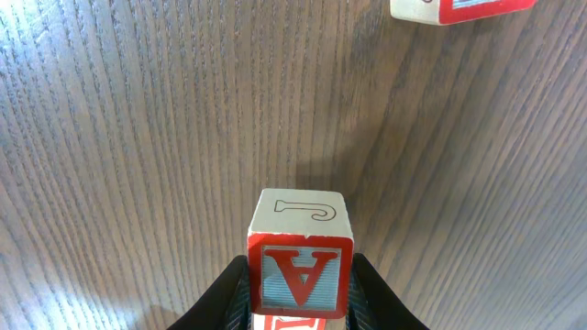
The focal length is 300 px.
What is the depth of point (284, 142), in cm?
12.4
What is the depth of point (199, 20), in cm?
9.7
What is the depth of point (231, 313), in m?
0.072
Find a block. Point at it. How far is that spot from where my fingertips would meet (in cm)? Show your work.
Where the fingertips would meet: at (292, 271), depth ≈ 9.5 cm
Block: at (300, 242), depth ≈ 8.3 cm
Ahead = object depth - fingertip depth = 8.3 - 9.5 = -1.2 cm
Right of the fingertips ≈ 0.2 cm
Down from the fingertips ≈ -1.2 cm
Straight-line distance = sqrt(ahead^2 + right^2 + down^2) = sqrt((-1.2)^2 + 0.2^2 + (-1.2)^2) = 1.7 cm
